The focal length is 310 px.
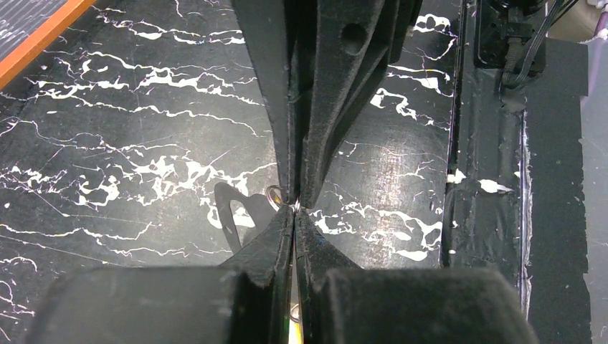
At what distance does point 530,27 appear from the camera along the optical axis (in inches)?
12.84

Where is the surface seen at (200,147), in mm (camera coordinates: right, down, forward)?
(-98, -28, 310)

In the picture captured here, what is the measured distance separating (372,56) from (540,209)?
0.264 m

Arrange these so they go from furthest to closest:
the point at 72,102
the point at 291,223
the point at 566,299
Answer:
the point at 72,102 → the point at 566,299 → the point at 291,223

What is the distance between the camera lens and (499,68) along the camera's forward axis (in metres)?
0.326

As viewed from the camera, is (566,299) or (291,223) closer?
(291,223)

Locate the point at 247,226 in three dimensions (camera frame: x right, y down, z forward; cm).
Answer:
(-4.8, 4.8, 28.8)

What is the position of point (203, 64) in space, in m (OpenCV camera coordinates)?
(-0.103, -0.121, 0.337)

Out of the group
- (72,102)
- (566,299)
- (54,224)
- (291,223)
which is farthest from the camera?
(72,102)

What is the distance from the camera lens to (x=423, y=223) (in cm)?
28.5

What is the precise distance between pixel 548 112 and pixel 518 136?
0.138 ft

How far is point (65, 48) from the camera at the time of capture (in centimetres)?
34.7

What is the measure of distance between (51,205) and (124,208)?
7.4cm

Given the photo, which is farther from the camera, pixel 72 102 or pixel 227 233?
pixel 72 102

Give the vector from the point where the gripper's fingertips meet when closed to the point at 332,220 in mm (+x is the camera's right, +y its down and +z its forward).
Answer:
(34, 24, 138)

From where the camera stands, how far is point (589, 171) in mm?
294

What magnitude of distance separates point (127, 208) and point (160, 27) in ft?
0.686

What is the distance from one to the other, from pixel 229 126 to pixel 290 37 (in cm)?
22.6

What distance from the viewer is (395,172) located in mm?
299

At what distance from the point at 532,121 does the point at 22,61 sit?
52.4 cm

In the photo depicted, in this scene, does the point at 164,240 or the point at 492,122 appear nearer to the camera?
the point at 164,240

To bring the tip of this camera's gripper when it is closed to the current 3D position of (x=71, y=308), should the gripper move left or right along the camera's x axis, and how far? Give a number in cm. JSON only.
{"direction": "left", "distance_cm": 2.0}

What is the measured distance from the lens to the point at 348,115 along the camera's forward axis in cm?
14.9

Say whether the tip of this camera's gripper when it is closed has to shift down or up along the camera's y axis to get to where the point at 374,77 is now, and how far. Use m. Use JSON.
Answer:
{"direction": "up", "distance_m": 0.064}

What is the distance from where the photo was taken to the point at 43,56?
0.345 metres

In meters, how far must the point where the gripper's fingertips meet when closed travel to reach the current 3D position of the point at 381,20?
0.089

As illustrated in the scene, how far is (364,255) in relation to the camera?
27.8cm
